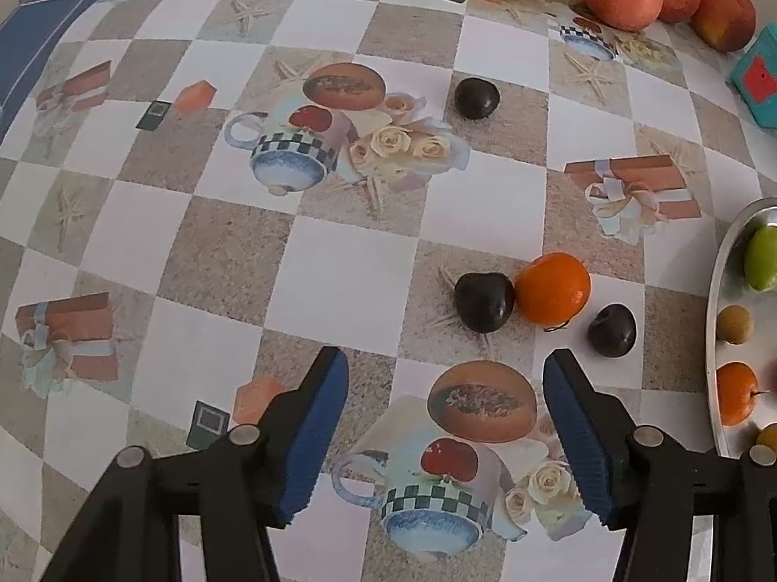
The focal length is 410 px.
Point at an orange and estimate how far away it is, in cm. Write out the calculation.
Position in the image: (552, 287)
Opposite edges: (523, 314), (582, 264)
Apparent span = √((582 − 523)² + (314 − 264)²) = 77 px
Real span ≈ 3.6 cm
Distance from the camera = focal length × real span / apparent span = 410 × 3.6 / 77 = 19.2 cm
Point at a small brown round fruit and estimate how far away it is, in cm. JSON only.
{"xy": [735, 320], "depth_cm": 19.8}
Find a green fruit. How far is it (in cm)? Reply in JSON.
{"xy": [771, 247], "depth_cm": 20.7}
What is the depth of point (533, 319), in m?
0.186
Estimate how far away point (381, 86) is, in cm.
24.5
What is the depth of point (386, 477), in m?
0.165
